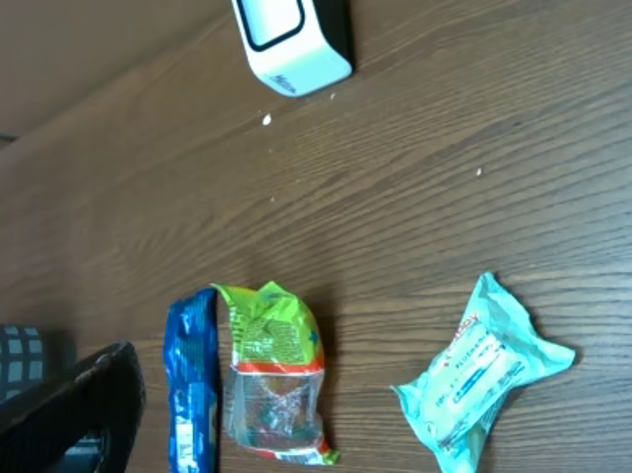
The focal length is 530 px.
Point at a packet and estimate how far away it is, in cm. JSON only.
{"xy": [498, 357], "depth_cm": 33.9}
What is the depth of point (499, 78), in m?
0.422
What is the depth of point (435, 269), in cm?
42.1
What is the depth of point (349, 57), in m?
0.516
